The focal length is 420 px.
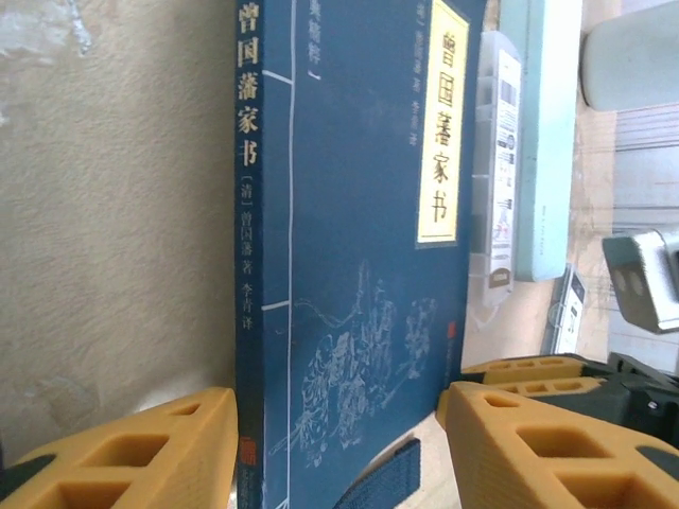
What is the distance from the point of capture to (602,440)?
0.211 feet

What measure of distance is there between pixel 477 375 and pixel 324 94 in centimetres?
15.5

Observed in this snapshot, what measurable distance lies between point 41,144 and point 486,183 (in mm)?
173

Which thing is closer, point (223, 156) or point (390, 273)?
point (223, 156)

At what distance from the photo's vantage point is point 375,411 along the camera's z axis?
0.143 metres

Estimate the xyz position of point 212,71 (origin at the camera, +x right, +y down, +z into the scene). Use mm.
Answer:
(-31, -46, 104)

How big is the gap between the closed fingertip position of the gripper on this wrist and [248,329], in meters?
0.027

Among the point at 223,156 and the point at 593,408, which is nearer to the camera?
the point at 223,156

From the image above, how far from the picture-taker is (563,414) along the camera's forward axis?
73 millimetres

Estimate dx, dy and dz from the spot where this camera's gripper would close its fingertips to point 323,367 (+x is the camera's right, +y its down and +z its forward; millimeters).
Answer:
(-4, -2, 23)

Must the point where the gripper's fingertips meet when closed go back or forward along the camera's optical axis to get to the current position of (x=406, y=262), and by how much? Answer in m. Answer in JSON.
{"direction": "forward", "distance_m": 0.054}

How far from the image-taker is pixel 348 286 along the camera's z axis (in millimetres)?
122

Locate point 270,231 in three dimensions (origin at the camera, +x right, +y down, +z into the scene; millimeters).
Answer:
(-15, -5, 95)

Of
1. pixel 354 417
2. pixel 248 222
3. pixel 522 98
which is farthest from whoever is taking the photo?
pixel 522 98

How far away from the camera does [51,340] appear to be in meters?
0.082

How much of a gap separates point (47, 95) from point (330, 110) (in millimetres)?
62

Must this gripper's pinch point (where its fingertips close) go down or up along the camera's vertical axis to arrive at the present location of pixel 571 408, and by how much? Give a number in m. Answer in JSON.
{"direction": "down", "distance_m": 0.023}

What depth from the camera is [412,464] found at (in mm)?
183

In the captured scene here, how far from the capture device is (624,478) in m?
0.058

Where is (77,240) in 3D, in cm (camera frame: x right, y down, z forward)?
(-5.3, -0.2, 8.5)

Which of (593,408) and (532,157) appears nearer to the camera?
(593,408)

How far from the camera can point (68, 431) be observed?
0.281 feet

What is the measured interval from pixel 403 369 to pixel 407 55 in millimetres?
111

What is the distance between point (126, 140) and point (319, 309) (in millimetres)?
62

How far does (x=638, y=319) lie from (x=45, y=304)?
0.207 meters

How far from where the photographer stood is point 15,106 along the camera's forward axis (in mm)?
76

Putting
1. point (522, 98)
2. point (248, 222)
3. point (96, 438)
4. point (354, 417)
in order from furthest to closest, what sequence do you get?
point (522, 98)
point (354, 417)
point (248, 222)
point (96, 438)
